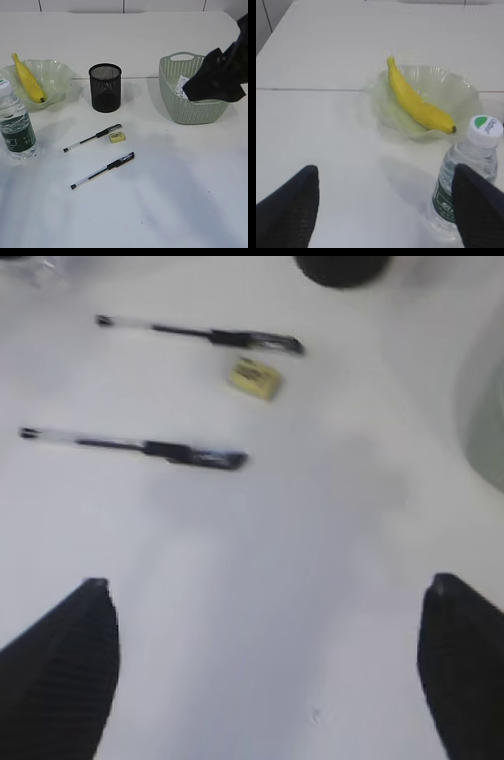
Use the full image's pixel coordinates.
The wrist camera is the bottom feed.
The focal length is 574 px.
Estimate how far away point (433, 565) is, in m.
0.371
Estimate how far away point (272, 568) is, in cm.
36.9
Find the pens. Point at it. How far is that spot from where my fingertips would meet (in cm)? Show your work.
Where the fingertips would meet: at (265, 593), depth ≈ 12.1 cm
Pens: at (133, 445), depth ≈ 39.4 cm
Forward = object depth - fingertip depth = 39.4 - 12.1 = 27.3 cm
Right of the fingertips ≈ -9.3 cm
Down from the fingertips ≈ -4.4 cm
Total distance = √(forward² + right² + down²) = √(27.3² + (-9.3)² + (-4.4)²) = 29.2 cm
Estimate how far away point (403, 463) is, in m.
0.395
